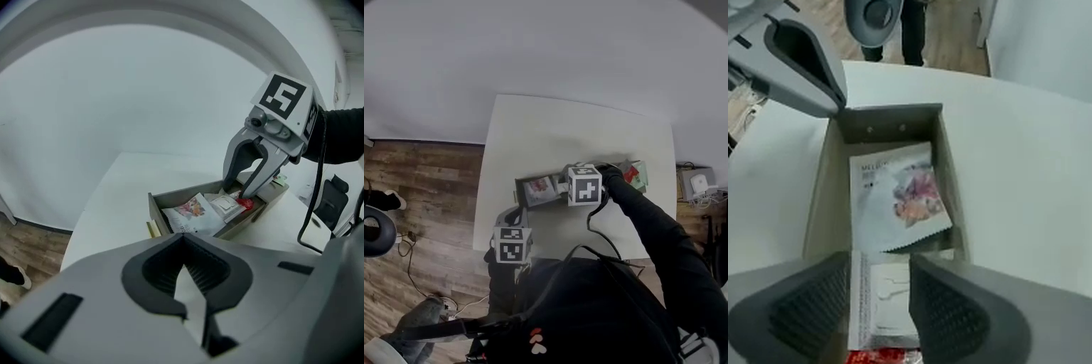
1. the depth at point 926,268? No need to be exact.
10 centimeters
2. I'd like the distance from the camera to point 737,32. No need to be exact.
9 centimeters
3. Which has the larger distance to the camera, point 807,184 or the small white packet at 886,303?
point 807,184
4. For this image, determine the depth of point 1026,117. No need to be exact.
25 centimeters
5. How far is point 903,230 from where the picture was taken? No need to be exact.
17 centimeters
6. I'm checking: point 791,212 further than 11 centimeters from the camera?
yes
